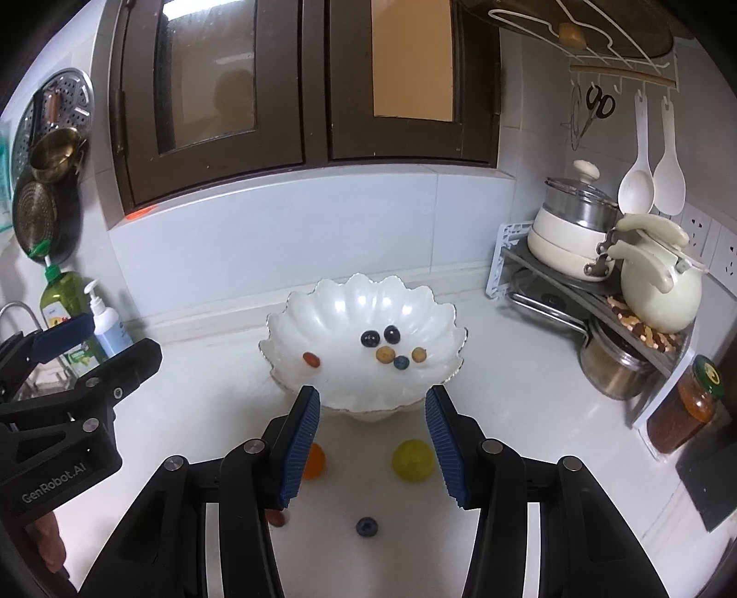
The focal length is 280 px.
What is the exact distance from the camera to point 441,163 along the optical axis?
0.492 meters

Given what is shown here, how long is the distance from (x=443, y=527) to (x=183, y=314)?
53.4 centimetres

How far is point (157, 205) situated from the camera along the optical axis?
0.362 metres

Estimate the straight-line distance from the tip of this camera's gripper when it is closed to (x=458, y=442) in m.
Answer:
0.055

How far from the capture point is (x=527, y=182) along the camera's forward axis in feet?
1.607

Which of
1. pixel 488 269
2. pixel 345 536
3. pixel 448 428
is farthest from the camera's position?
pixel 488 269

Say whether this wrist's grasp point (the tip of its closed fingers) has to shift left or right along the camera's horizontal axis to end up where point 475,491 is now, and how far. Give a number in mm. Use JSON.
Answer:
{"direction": "right", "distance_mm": 27}

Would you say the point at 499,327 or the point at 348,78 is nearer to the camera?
the point at 348,78

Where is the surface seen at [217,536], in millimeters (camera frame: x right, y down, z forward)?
(-170, 242, 205)

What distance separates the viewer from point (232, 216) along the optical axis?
15.31 inches

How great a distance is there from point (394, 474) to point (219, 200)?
44.9cm

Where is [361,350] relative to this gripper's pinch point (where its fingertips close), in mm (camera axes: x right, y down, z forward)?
(-19, 18, 311)

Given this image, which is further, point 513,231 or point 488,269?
point 488,269

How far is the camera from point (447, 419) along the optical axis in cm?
9.4

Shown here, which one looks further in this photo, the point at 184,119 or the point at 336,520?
the point at 184,119

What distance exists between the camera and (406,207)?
0.464 m

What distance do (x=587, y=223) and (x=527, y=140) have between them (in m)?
0.234

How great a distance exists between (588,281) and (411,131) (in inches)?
16.07

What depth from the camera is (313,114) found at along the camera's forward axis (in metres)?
0.383

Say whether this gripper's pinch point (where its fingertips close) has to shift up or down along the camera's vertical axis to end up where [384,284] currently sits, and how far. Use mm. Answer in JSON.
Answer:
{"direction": "up", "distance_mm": 91}

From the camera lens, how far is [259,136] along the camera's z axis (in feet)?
1.248

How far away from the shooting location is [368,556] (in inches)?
8.09

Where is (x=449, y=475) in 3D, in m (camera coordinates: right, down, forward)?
(0.025, 0.052, 0.079)

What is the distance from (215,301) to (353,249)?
268 millimetres

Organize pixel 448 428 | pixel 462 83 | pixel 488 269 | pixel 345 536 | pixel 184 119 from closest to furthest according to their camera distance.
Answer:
pixel 448 428 < pixel 345 536 < pixel 184 119 < pixel 462 83 < pixel 488 269

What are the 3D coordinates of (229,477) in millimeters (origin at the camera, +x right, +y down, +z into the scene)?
(-39, 44, 61)

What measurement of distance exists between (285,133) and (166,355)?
0.454m
